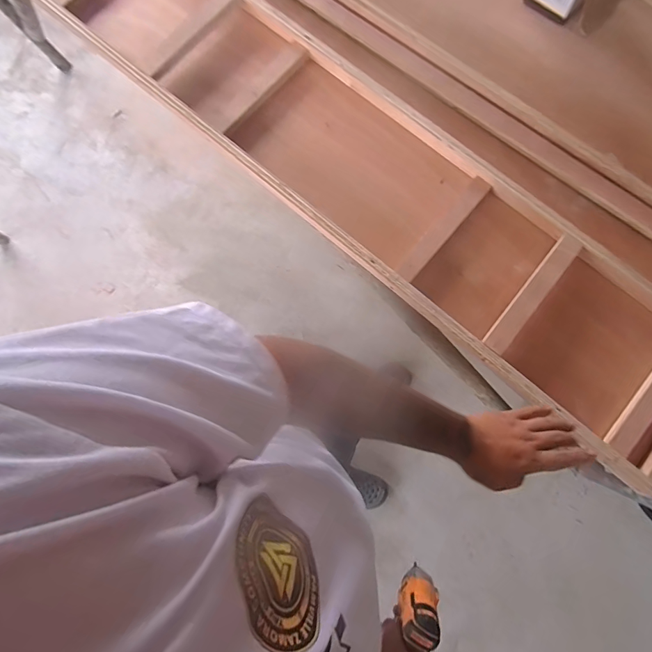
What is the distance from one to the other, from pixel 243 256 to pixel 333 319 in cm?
44.6

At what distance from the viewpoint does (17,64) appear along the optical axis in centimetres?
195.6

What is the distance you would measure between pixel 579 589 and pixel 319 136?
62.11 inches

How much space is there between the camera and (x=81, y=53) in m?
1.90

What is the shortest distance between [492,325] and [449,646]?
125.5 cm

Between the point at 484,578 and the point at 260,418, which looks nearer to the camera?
the point at 260,418

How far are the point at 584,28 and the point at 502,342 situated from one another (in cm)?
63.1

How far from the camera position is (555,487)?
4.236ft

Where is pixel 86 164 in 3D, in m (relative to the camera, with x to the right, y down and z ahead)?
(-0.949, -0.665, 1.803)

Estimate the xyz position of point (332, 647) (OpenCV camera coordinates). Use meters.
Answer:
(0.007, 0.177, 0.236)

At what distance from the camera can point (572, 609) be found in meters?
1.29

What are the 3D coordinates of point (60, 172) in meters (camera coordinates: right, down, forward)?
(-1.056, -0.631, 1.818)

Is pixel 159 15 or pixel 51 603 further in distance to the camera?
pixel 159 15

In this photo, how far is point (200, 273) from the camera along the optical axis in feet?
5.53

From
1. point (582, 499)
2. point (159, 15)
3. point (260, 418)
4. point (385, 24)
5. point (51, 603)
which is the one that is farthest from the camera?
point (582, 499)

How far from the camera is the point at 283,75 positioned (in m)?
0.73

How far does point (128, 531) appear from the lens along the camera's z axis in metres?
0.17

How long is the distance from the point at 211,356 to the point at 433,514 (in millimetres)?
1369

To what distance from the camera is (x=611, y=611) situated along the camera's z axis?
49.92 inches

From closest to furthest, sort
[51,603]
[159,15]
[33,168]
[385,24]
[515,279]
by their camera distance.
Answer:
[51,603] < [515,279] < [385,24] < [159,15] < [33,168]

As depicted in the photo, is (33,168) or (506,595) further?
(33,168)

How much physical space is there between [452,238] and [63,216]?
1667mm

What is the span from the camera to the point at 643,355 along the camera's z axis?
587 mm
